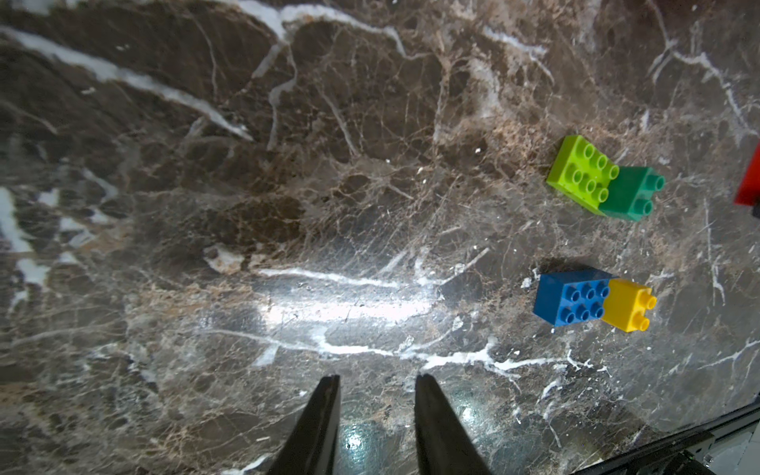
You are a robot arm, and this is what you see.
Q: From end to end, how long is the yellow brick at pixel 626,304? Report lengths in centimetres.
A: 3.4
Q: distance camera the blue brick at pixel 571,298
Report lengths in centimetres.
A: 18.7
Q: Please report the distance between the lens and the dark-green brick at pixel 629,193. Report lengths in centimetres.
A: 17.9
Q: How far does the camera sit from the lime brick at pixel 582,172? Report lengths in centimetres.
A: 17.9
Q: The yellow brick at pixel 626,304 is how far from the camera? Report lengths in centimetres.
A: 19.4
